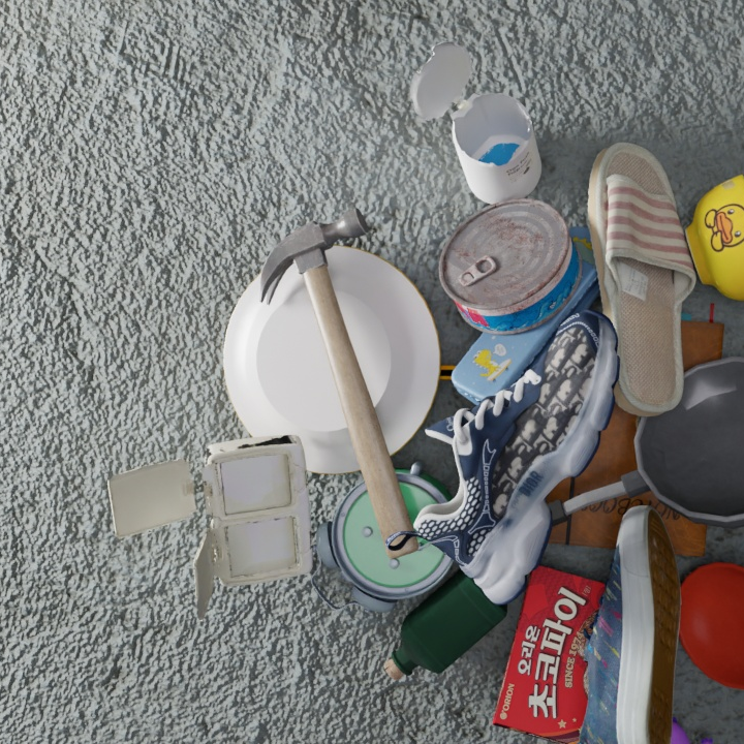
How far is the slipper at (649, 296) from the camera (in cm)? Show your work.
Edges: (625, 142), (666, 412)
Actual span parallel to the image plane ≈ 25.4 cm
Span in the image = √((666 − 625)² + (412 − 142)²) = 273 px
Focal length ≈ 950 px
Distance from the camera = focal length × actual span ÷ span in the image = 950 × 25.4 ÷ 273 = 88.4 cm
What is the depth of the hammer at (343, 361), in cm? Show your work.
Edges: (334, 222), (389, 557)
Actual span parallel to the image plane ≈ 32.3 cm
Span in the image = √((389 − 334)² + (557 − 222)²) = 339 px
Distance from the camera = focal length × actual span ÷ span in the image = 950 × 32.3 ÷ 339 = 90.5 cm
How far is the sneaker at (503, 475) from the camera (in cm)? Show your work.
Edges: (601, 314), (465, 576)
Actual span parallel to the image plane ≈ 25.7 cm
Span in the image = √((601 − 465)² + (576 − 314)²) = 295 px
Distance from the camera = focal length × actual span ÷ span in the image = 950 × 25.7 ÷ 295 = 82.8 cm
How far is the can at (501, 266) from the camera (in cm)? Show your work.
Edges: (438, 265), (580, 265)
Actual span parallel to the image plane ≈ 13.5 cm
Span in the image = 580 − 438 = 142 px
Distance from the camera = focal length × actual span ÷ span in the image = 950 × 13.5 ÷ 142 = 90.3 cm
